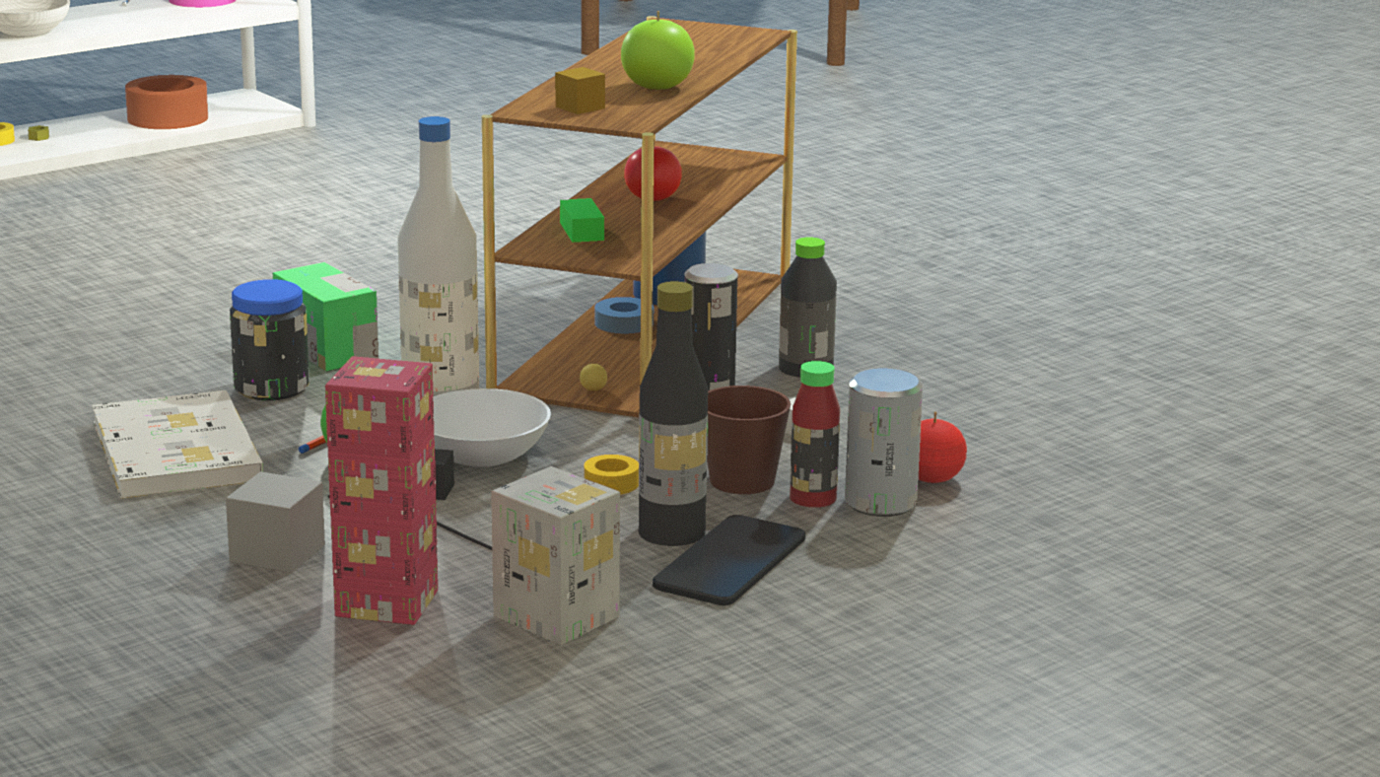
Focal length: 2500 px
Check: the can at (715, 321) nearer than 1.5m to camera? Reply YES or NO.
Answer:
NO
Check: the surface at (173, 514) nearer than 5m to camera? Reply YES or NO.
Answer:
YES
Check: the ball at (593, 377) nearer than 1m to camera? Reply YES or NO.
Answer:
NO
